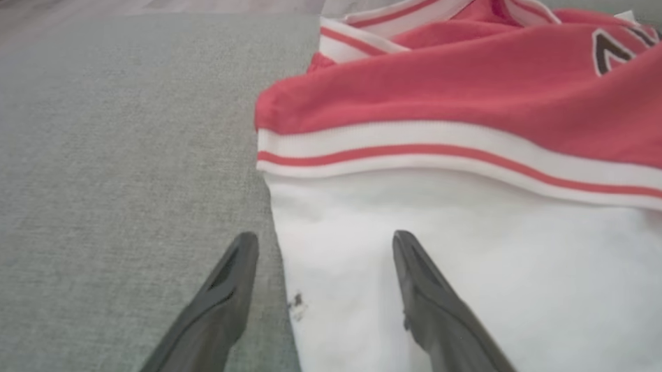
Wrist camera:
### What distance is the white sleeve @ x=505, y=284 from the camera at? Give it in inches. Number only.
4.1

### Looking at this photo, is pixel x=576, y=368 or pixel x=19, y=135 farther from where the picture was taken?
pixel x=19, y=135

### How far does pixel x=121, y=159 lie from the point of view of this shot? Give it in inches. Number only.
6.3

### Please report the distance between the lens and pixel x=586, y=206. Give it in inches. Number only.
4.5

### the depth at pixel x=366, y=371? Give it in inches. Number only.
3.4

